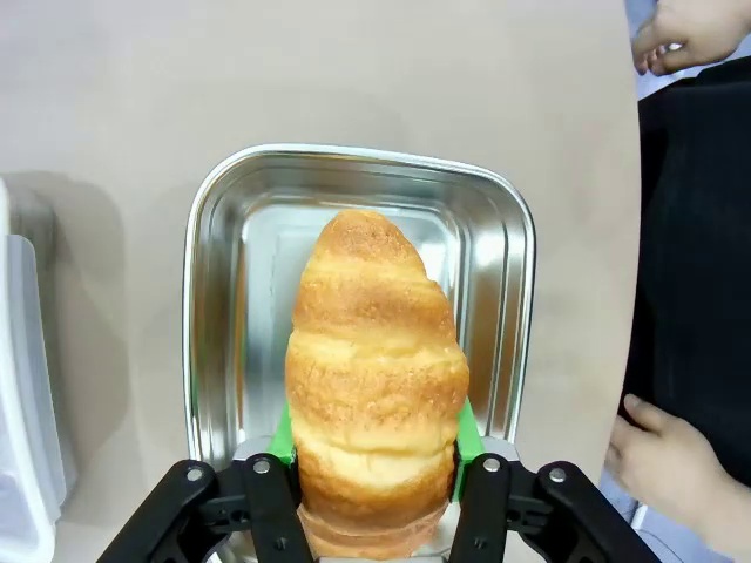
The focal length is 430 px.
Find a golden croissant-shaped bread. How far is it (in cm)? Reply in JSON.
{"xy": [373, 375], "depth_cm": 9.9}
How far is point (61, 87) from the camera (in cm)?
15.9
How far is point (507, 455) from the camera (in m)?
0.109
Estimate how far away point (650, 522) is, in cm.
140.0
